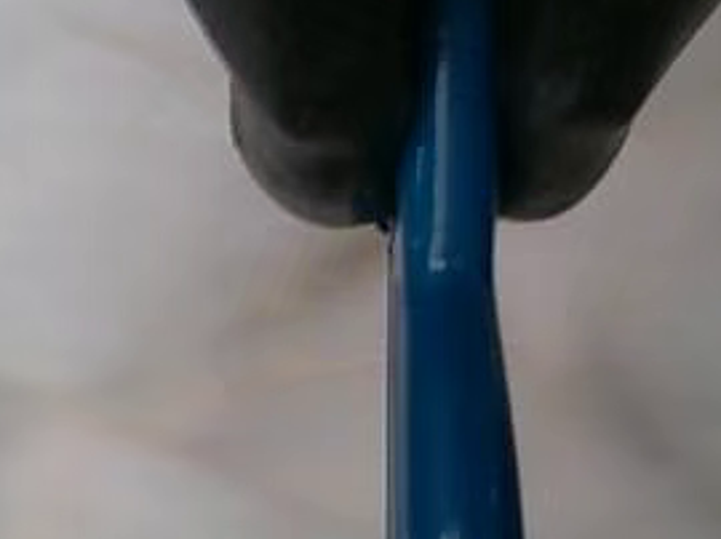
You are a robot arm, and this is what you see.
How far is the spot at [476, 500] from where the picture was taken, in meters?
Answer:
approximately 0.072 m
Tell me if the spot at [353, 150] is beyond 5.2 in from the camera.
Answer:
no
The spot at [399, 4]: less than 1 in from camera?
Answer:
no
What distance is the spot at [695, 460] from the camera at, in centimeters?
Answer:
approximately 69.1 cm
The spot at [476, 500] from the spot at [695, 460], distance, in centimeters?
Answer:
approximately 66.4 cm
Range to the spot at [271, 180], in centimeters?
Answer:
approximately 9.3 cm
